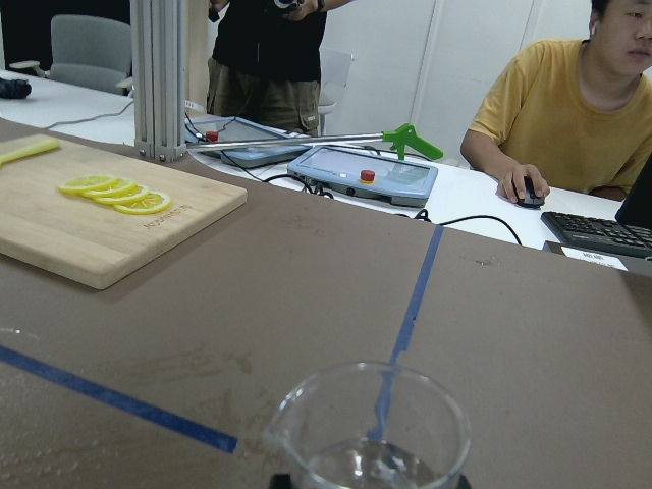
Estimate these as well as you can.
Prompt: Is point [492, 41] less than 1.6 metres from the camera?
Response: no

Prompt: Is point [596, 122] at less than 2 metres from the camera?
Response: yes

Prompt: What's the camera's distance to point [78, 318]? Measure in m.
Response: Along the camera's viewing axis, point [78, 318] is 0.35 metres out.

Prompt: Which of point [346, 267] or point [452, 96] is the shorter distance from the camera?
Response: The nearer to the camera, of point [346, 267] and point [452, 96], is point [346, 267].

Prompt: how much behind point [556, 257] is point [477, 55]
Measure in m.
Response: The range offset of point [477, 55] beyond point [556, 257] is 1.65 metres.

